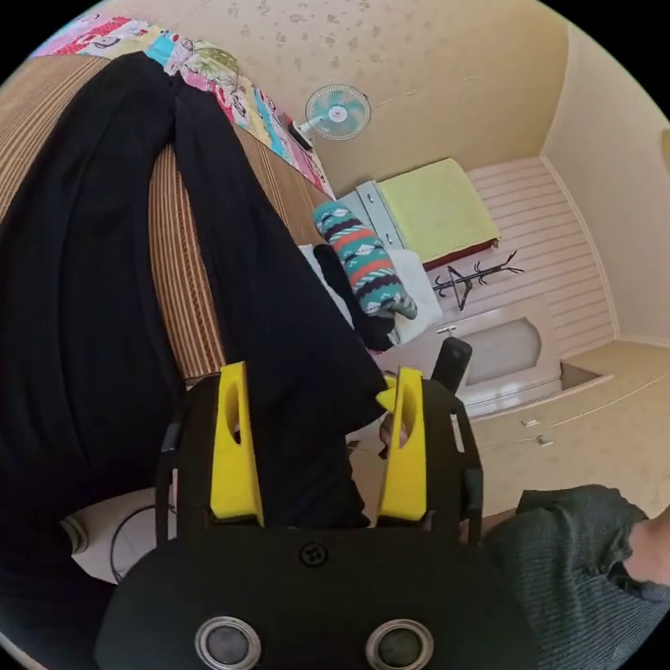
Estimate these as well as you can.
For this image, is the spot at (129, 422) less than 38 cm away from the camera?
yep
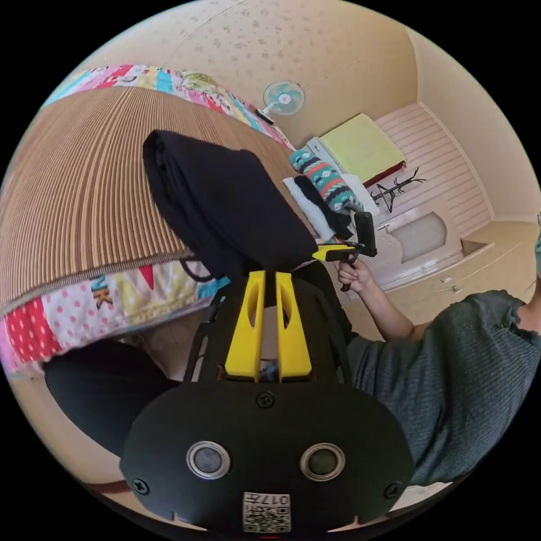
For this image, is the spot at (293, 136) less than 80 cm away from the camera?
nope
